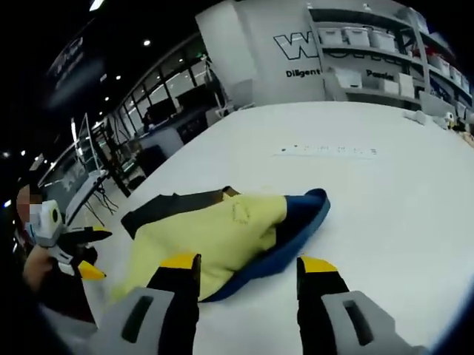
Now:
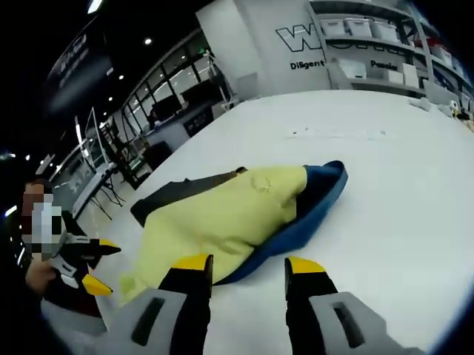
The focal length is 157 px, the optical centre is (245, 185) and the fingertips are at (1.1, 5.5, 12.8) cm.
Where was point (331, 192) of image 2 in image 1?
[311, 222]
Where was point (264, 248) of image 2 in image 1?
[243, 274]
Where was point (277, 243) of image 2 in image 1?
[256, 269]
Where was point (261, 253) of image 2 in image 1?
[240, 278]
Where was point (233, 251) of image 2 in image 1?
[214, 274]
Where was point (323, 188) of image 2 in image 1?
[303, 219]
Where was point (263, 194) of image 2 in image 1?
[245, 223]
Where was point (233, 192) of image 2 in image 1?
[218, 219]
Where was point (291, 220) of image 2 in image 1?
[270, 247]
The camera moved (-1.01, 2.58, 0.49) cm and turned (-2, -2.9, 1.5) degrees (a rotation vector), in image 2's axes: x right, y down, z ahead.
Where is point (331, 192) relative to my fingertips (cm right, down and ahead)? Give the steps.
In image 1: (311, 222)
Lens distortion: too large to triangulate
Depth ≈ 14.3 cm
Right of the camera ≈ 8.8 cm
Down from the camera ≈ 0.8 cm
From the fingertips = (right, down, depth) - fingertips = (8.8, 0.8, 14.3) - (1.1, 5.5, 12.8) = (7.7, -4.7, 1.5) cm
Between the fingers? no
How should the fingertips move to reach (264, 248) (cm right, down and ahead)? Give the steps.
In image 1: (243, 274)
Lens distortion: too large to triangulate
Depth ≈ 13.6 cm
Right of the camera ≈ 1.8 cm
Down from the camera ≈ 5.9 cm
From the fingertips = (right, down, depth) - fingertips = (1.8, 5.9, 13.6) - (1.1, 5.5, 12.8) = (0.7, 0.4, 0.8) cm
Between the fingers? maybe
